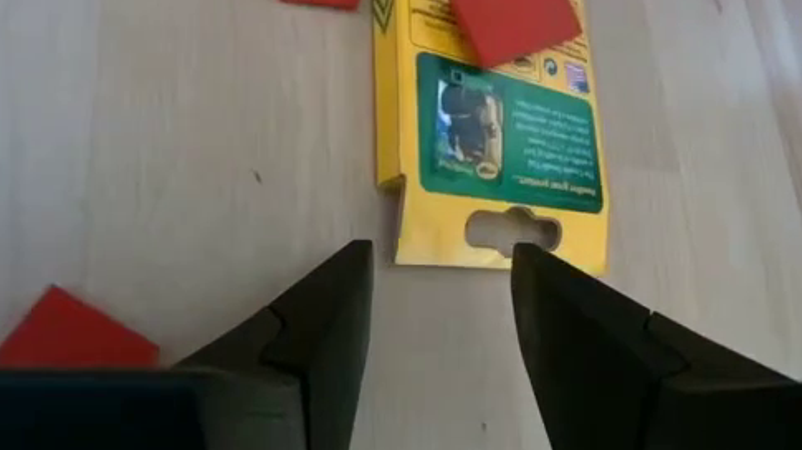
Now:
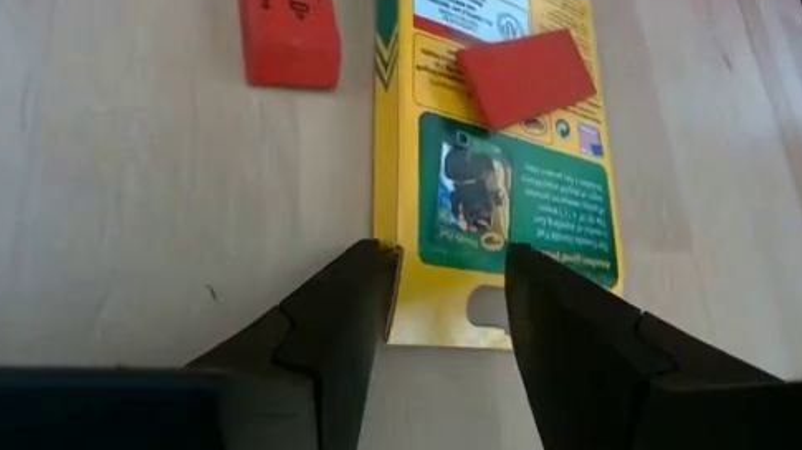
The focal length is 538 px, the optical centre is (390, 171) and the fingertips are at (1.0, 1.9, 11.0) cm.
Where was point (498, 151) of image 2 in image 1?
[490, 88]
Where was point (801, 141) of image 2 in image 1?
[786, 86]
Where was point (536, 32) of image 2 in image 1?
out of view
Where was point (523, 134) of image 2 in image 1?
[513, 72]
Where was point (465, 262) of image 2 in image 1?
[463, 189]
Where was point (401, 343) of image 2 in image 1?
[404, 263]
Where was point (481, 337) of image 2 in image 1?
[478, 257]
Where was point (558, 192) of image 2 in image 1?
[546, 126]
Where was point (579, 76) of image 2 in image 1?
[567, 19]
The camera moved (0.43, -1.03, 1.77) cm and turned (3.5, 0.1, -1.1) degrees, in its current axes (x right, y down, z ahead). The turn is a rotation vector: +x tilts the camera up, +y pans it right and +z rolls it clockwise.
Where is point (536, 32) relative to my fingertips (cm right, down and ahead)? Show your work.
In image 1: out of view, so can't triangulate
Depth ≈ 13.4 cm
Right of the camera = (x − centre x) × depth / focal length = (536 − 390) × 13.4 / 538 = 3.6 cm
Down from the camera = (y − centre y) × depth / focal length = (32 − 171) × 13.4 / 538 = -3.5 cm
From the fingertips = (right, down, depth) − fingertips = (3.6, -3.5, 13.4) − (1.0, 1.9, 11.0) = (2.6, -5.4, 2.4) cm
Between the fingers? no
